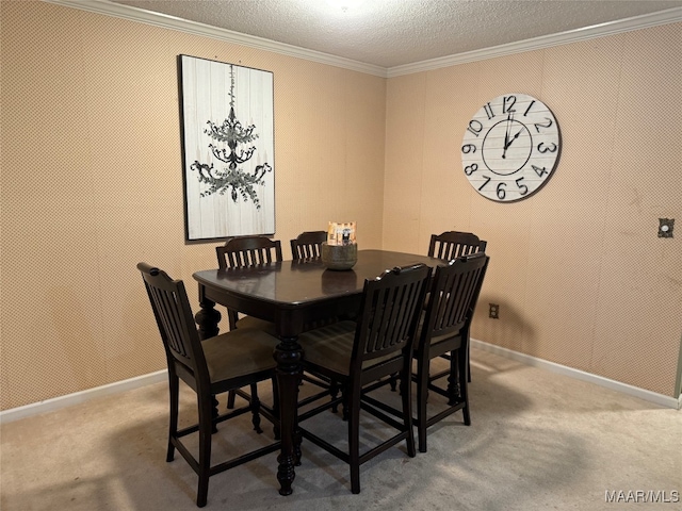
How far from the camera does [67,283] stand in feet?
8.70

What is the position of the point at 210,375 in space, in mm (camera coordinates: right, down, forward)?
(-541, 497, 1880)

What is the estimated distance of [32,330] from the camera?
2562 millimetres

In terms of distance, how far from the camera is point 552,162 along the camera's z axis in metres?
3.18

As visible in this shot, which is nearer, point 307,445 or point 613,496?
point 613,496

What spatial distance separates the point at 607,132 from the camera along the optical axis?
2.92 meters

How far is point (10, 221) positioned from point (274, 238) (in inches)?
66.6

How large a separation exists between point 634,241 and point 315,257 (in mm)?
2030

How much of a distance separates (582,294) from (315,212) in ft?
6.92

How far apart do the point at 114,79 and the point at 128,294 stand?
4.30 ft

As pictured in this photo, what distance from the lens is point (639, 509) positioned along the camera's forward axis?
1.89 metres

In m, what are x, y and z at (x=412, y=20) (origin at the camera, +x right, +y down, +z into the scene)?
(0.45, -1.48, 2.85)

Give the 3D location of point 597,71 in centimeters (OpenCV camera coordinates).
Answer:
(166, -119, 294)

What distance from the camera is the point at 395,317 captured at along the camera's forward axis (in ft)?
6.49

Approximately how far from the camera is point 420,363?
2.24 meters

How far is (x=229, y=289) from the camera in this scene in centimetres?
206

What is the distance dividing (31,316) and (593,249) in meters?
3.49

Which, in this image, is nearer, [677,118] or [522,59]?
[677,118]

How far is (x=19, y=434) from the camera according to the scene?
2402 mm

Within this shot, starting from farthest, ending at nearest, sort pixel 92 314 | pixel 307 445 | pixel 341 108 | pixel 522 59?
pixel 341 108 > pixel 522 59 > pixel 92 314 > pixel 307 445

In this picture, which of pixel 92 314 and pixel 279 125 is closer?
pixel 92 314

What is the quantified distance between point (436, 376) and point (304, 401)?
32.0 inches

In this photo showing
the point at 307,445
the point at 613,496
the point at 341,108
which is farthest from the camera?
the point at 341,108
